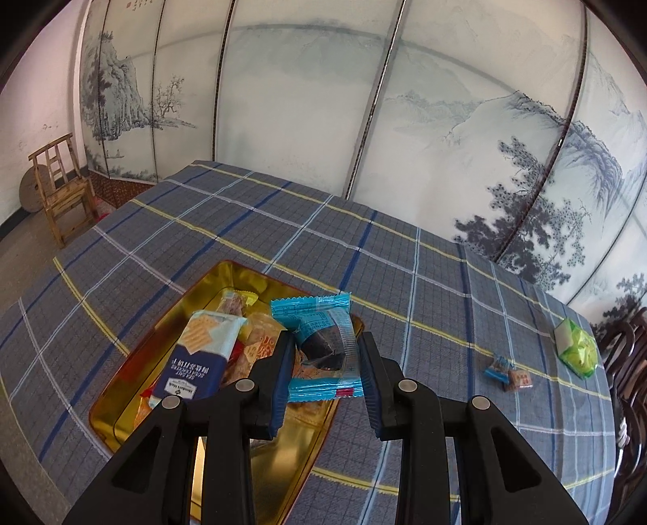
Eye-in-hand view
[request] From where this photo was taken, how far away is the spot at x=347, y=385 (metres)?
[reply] approx. 0.102 m
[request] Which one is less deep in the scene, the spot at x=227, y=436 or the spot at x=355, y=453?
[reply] the spot at x=227, y=436
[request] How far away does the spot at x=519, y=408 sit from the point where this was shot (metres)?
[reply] approx. 0.242 m
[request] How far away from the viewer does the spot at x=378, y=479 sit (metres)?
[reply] approx. 0.173 m
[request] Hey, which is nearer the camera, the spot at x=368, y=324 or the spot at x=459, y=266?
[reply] the spot at x=368, y=324
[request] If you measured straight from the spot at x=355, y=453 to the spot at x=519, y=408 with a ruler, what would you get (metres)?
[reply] approx. 0.263 m
